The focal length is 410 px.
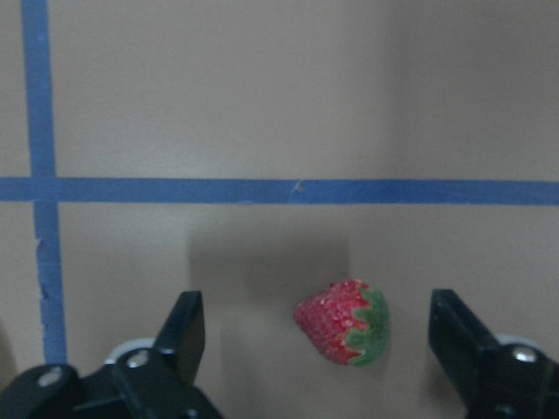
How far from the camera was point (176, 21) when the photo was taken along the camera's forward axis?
154 mm

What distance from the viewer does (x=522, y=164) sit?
0.539ft

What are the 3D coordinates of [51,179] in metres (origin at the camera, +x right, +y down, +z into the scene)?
(-0.093, -0.011, 0.162)

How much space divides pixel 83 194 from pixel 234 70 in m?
0.078

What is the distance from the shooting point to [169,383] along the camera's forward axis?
94 millimetres

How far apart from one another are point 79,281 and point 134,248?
28 millimetres

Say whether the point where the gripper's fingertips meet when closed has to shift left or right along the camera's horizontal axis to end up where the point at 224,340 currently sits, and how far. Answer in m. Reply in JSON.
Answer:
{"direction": "left", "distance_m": 0.038}

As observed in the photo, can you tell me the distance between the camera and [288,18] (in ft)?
0.506

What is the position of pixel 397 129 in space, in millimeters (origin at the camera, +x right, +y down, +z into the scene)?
(44, -31, 161)

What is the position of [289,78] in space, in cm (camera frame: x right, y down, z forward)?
(0.1, -5.0, 15.8)

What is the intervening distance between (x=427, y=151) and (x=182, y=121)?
9.8cm

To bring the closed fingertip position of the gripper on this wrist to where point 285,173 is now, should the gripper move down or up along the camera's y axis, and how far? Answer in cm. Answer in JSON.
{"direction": "up", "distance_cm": 5.3}

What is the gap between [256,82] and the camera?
6.20 inches

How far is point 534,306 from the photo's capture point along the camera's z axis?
6.83 inches

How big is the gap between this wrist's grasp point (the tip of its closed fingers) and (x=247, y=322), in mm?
32

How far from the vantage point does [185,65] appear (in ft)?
0.512

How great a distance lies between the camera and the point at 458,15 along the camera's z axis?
0.155 metres

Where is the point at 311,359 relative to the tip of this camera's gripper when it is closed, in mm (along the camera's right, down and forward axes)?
(-1, 26, 16)

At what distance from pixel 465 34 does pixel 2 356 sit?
9.07 inches

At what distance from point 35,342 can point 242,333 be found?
0.287 ft

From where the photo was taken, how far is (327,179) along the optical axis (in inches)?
6.44

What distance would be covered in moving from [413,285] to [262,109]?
0.095m
